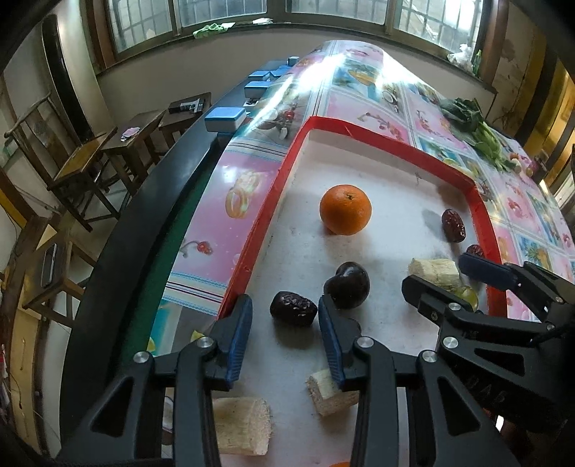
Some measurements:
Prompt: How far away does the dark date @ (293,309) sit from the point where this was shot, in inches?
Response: 4.7 inches

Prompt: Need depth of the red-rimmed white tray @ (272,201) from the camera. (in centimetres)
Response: 14.7 centimetres

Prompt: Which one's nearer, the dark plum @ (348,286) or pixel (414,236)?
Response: the dark plum @ (348,286)

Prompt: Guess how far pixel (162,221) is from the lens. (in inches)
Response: 6.9 inches

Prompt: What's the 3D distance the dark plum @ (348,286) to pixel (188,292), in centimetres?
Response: 10.5 centimetres

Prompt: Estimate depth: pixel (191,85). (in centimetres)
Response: 102.4 centimetres

